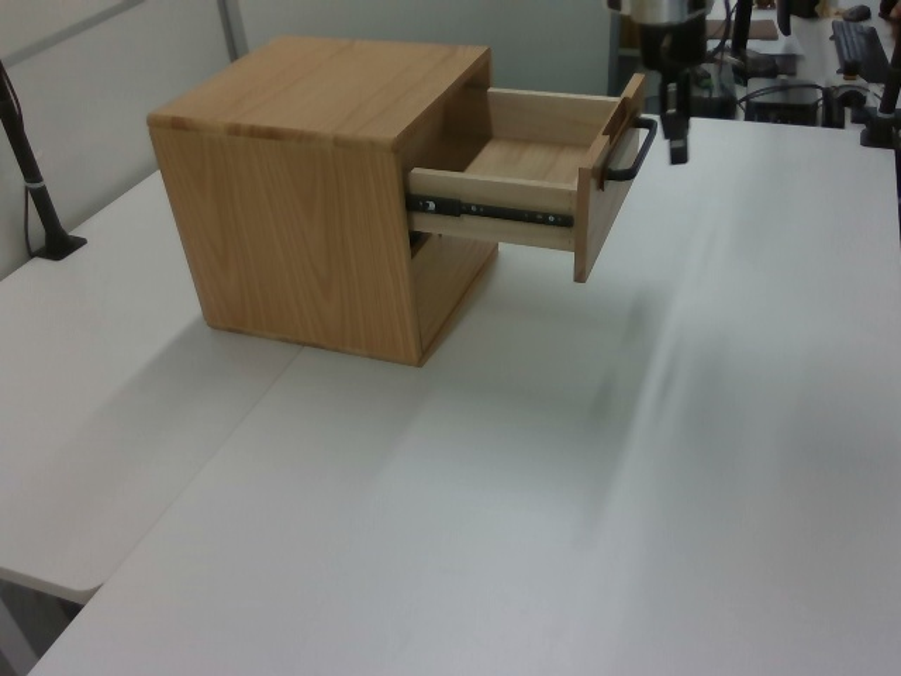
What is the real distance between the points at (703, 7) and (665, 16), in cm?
4.0
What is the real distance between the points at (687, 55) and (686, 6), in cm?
5.6
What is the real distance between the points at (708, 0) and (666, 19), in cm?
5.3
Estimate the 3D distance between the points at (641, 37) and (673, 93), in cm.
7.4
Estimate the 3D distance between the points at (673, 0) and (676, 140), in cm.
17.6
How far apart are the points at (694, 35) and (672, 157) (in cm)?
15.8
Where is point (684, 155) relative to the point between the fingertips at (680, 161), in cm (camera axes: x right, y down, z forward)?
0.2, -0.4, -1.3
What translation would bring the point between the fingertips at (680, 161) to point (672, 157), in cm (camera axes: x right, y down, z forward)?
-1.2, -0.4, -0.7
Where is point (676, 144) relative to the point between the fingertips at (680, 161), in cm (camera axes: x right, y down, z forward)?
-1.1, -1.6, -2.4
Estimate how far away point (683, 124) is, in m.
0.992
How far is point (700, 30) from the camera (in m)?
0.954
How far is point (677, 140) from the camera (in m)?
1.043
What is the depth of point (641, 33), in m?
0.973
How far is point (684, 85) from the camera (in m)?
0.996
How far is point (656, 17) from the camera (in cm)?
93.6
